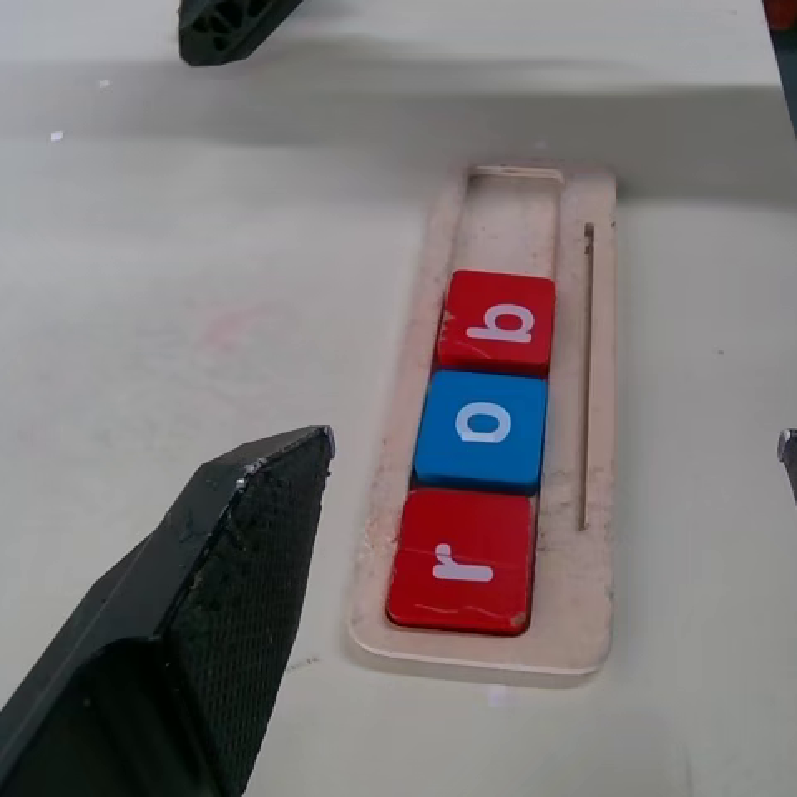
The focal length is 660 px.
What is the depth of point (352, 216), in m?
0.225
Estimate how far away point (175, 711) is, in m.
0.061
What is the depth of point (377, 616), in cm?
14.5
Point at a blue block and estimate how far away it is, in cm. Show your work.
Pixel: (485, 419)
Opposite edges: (421, 425), (541, 437)
Apparent span = √((541 − 421)² + (437 − 425)²) = 121 px
Real span ≈ 3.1 cm
Distance = focal length × real span ÷ apparent span = 660 × 3.1 ÷ 121 = 16.9 cm
